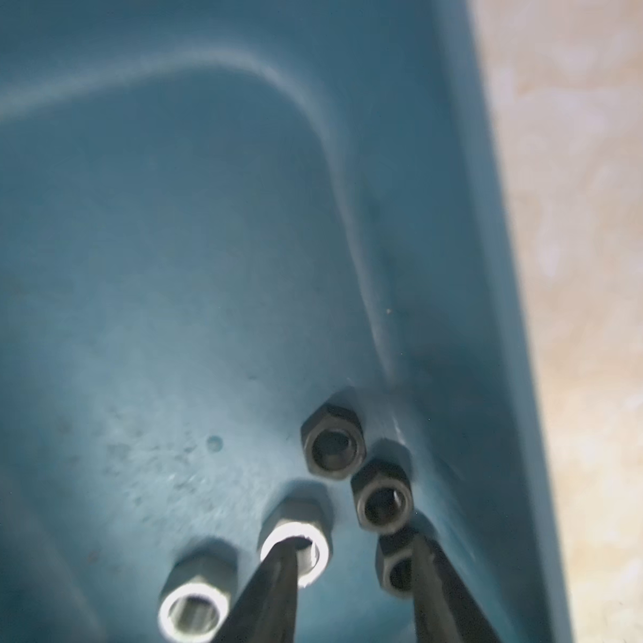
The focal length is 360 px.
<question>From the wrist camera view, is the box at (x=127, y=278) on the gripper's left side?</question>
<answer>yep</answer>
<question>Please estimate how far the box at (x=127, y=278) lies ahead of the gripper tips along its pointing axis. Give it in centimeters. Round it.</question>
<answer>Close to 5cm.</answer>
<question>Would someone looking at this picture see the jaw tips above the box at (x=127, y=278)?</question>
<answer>Nope.</answer>
